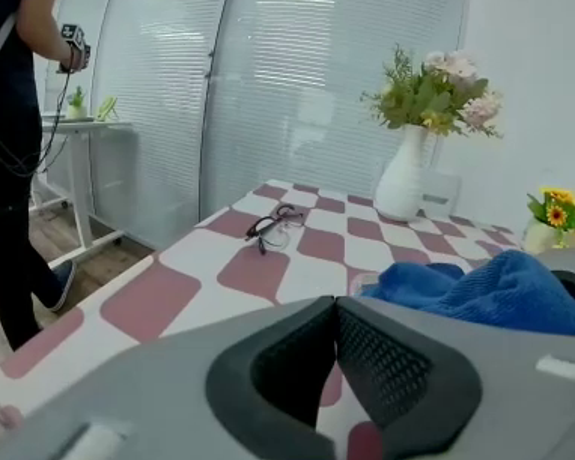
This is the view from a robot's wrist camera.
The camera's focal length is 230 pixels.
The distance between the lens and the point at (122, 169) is 134.7 centimeters.
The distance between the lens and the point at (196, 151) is 111.9 centimeters.
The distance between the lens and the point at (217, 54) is 89.2 centimeters.
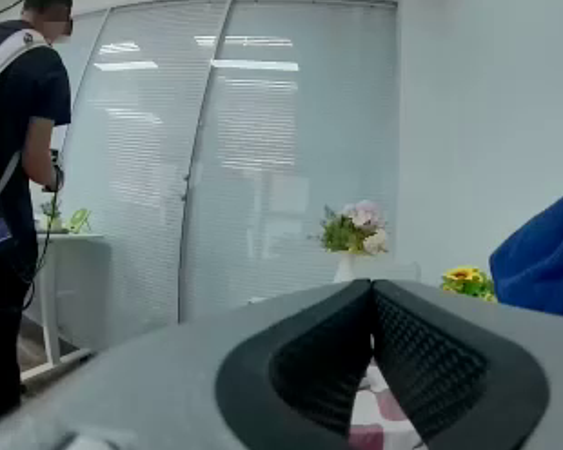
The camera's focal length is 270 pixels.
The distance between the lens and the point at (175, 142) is 155.0 centimeters.
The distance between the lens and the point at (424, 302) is 8.6 centimeters.
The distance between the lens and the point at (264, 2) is 141.0 centimeters.
